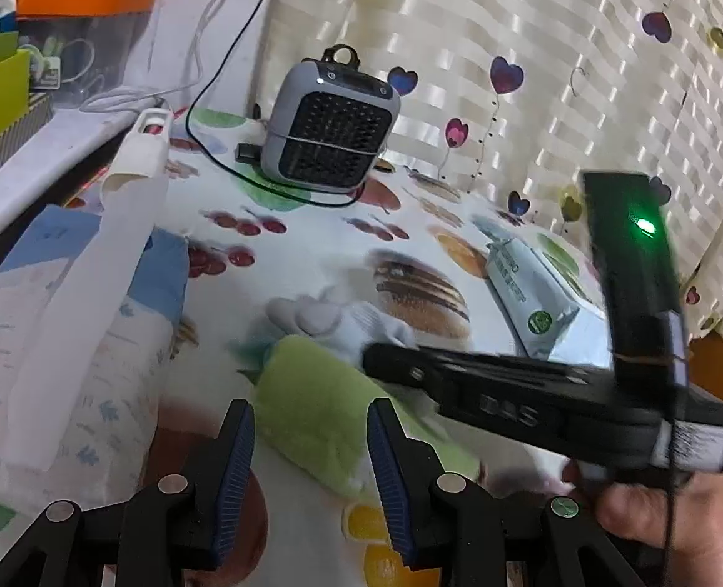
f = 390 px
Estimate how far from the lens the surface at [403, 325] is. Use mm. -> 209 millimetres
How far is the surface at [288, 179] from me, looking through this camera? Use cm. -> 36.5 centimetres
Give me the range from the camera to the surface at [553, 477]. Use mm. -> 237 millimetres
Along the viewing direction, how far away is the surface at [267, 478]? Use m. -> 0.166 metres
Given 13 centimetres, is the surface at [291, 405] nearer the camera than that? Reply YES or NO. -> NO
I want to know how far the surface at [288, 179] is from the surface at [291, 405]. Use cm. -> 26.0 centimetres
